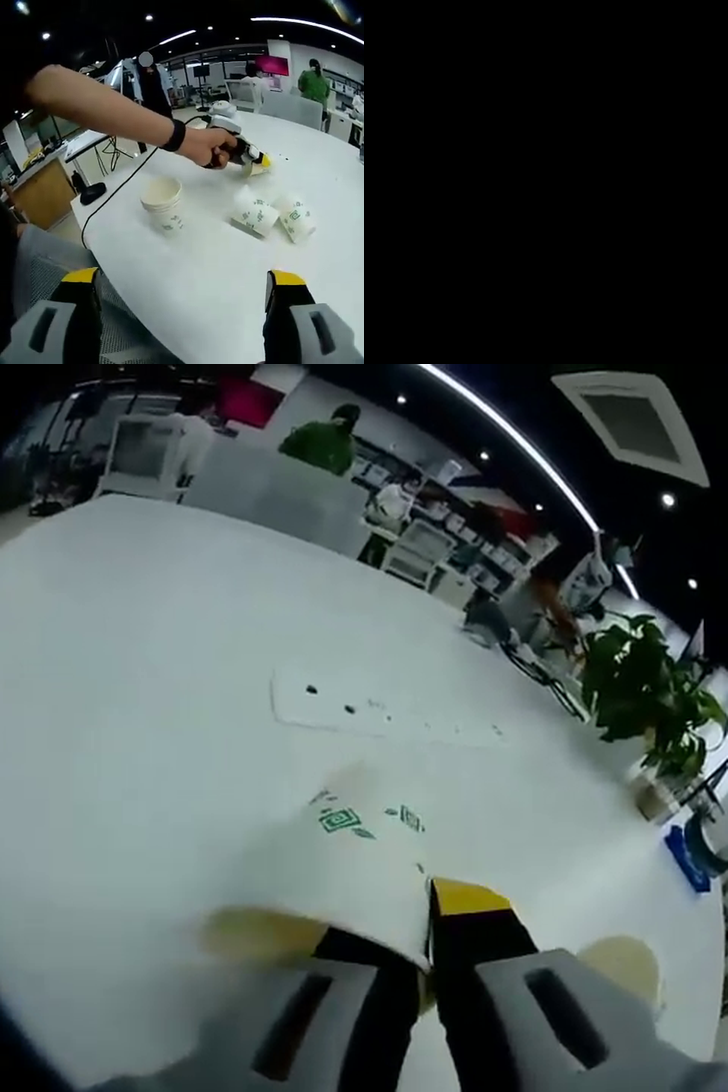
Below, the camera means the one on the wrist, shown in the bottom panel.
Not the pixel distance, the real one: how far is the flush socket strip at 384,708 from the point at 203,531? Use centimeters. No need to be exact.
approx 46 cm
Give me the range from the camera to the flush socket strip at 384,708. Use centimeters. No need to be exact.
Estimated at 29 cm.
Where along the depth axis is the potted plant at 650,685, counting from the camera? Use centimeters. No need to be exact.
Its depth is about 37 cm.
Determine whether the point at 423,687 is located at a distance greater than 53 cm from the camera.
Nope
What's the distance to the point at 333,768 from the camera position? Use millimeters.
The depth is 208 mm.
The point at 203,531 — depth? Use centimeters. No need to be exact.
It's 43 cm away.
